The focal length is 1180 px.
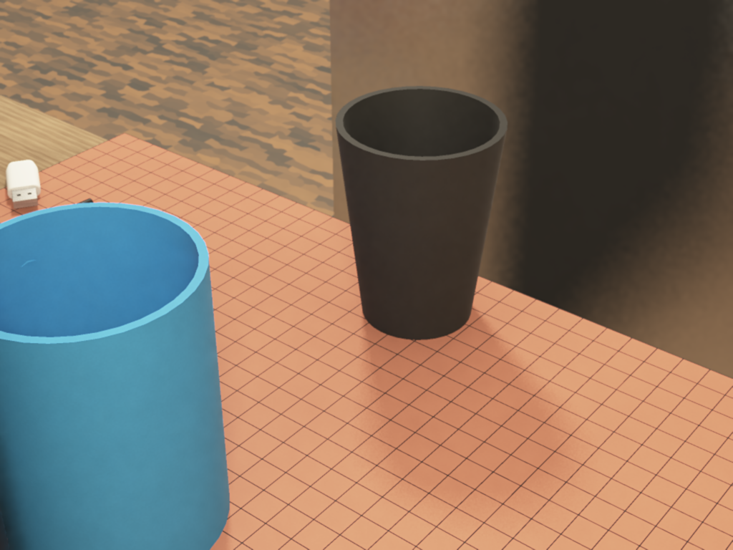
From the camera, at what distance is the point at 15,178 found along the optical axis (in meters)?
0.606

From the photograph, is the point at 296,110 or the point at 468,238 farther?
the point at 296,110

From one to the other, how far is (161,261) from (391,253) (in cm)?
11.1

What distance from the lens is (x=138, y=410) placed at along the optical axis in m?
0.346

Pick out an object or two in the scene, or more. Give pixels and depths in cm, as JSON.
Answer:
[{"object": "cup", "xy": [419, 203], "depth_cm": 45.4}]

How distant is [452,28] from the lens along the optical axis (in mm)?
922

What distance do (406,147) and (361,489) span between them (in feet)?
0.518

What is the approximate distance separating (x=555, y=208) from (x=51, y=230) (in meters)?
0.600

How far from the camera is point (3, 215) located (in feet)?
1.932

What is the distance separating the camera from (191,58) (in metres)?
2.713

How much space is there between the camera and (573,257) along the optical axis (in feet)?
3.090

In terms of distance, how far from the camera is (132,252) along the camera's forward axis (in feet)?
1.307

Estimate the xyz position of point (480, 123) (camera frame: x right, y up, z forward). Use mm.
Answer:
(47, 63, 489)

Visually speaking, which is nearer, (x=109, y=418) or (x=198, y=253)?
(x=109, y=418)

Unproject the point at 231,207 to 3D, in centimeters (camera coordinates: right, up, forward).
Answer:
(-6.8, 3.4, 59.6)

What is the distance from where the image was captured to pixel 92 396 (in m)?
0.337

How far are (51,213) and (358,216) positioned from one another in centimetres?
13.3

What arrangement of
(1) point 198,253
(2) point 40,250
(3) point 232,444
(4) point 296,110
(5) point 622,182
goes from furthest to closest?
1. (4) point 296,110
2. (5) point 622,182
3. (3) point 232,444
4. (2) point 40,250
5. (1) point 198,253
